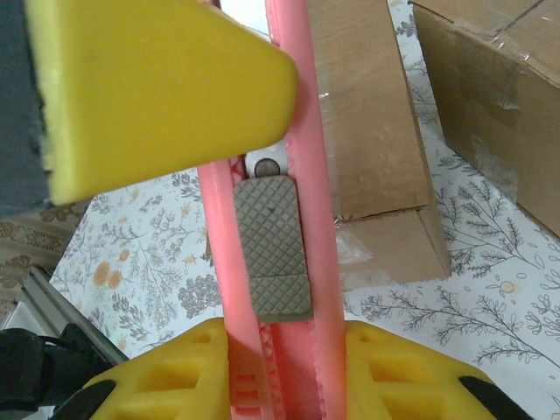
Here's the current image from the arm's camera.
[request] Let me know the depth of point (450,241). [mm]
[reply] 301 millimeters.
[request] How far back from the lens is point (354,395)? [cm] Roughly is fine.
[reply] 6 centimeters.
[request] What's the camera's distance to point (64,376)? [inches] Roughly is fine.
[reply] 17 inches.
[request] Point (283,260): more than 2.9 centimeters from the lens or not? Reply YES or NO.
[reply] YES.
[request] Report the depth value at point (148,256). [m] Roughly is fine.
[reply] 0.50 meters.
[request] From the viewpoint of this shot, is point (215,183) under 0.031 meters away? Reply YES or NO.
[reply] NO.
